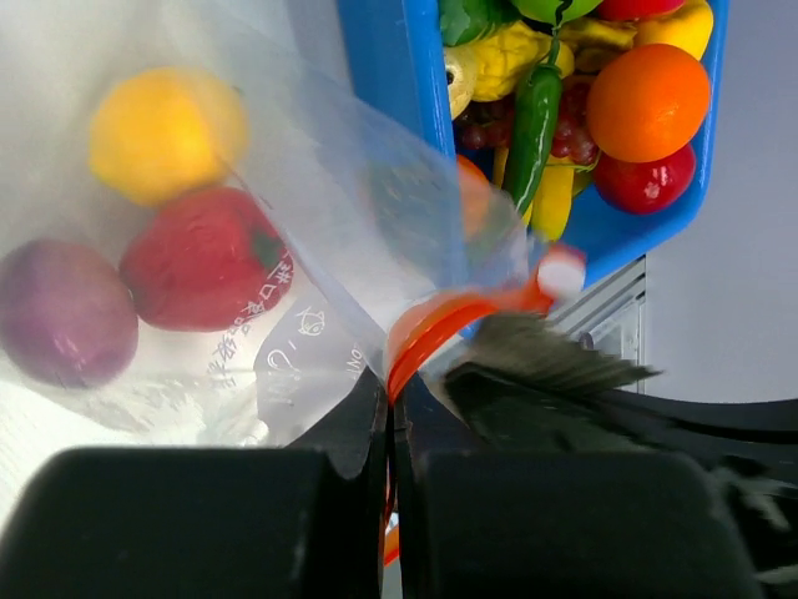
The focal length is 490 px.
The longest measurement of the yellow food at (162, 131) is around 9.4 centimetres.
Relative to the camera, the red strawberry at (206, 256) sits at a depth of 27.9 centimetres.
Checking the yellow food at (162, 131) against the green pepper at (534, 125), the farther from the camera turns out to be the green pepper.
